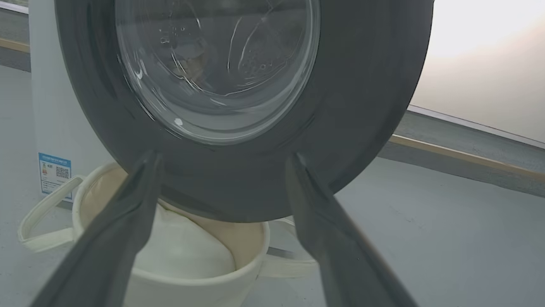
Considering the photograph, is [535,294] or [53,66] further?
[535,294]

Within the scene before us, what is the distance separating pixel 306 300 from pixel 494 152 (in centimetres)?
133.4

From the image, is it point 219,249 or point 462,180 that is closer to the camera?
point 219,249

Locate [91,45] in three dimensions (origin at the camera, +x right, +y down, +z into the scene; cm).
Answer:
(-27.6, -16.3, 43.1)

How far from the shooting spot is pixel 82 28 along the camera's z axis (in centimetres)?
41.5

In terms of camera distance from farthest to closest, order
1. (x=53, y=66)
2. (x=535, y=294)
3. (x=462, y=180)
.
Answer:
(x=462, y=180), (x=535, y=294), (x=53, y=66)

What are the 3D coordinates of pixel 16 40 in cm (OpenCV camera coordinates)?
(-99.6, -43.4, 104.6)

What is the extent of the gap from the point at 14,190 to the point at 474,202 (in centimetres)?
155.6

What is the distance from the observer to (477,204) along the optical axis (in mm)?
1332

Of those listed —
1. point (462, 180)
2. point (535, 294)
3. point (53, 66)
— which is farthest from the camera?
point (462, 180)

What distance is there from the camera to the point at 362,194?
3.657 ft

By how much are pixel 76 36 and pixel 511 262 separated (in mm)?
1324

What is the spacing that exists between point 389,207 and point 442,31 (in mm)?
970

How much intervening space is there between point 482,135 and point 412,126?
1.534 feet

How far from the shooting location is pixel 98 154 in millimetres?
579

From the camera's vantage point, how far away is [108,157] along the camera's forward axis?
1.917ft

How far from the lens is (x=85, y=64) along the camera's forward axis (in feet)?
1.448

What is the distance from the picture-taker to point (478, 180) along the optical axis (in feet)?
5.049

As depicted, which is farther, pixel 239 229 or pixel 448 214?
pixel 448 214

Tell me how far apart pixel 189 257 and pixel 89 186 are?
0.722 feet

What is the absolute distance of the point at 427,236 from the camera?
3.412ft

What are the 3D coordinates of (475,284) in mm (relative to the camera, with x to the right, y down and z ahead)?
(544, 353, 927)

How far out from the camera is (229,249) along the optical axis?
0.615 meters
